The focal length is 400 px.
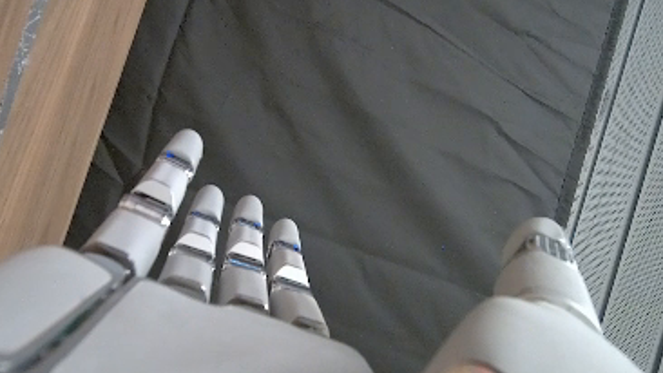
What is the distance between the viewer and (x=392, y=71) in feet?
2.307

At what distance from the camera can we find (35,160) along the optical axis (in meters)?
0.360

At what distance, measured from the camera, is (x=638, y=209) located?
1.504 m

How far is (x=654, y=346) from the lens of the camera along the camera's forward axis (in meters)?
1.325

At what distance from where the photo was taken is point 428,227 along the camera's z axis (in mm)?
729

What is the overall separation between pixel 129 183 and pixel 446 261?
1.785 ft

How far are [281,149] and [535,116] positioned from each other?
0.506 m

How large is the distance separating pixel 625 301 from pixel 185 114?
1.539 metres

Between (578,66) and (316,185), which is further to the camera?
(578,66)

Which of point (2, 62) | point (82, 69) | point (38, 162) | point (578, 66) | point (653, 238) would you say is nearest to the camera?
point (2, 62)

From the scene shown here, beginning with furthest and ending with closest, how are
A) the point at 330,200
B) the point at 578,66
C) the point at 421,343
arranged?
the point at 578,66 > the point at 421,343 > the point at 330,200

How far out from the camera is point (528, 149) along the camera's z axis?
2.651 feet

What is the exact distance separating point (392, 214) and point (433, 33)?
301 millimetres

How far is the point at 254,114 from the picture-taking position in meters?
0.623

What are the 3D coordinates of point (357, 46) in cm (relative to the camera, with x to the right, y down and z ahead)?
(4.0, -21.2, 68.0)

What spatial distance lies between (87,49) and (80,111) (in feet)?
0.215

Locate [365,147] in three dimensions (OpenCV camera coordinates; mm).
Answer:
(53, -59, 687)

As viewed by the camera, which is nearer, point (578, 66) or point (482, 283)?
point (482, 283)

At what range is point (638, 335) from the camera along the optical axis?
4.497ft

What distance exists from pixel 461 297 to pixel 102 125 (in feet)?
2.113

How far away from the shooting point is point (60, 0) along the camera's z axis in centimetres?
32.1

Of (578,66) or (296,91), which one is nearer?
(296,91)

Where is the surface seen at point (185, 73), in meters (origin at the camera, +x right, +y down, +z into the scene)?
(-0.217, -0.153, 0.584)
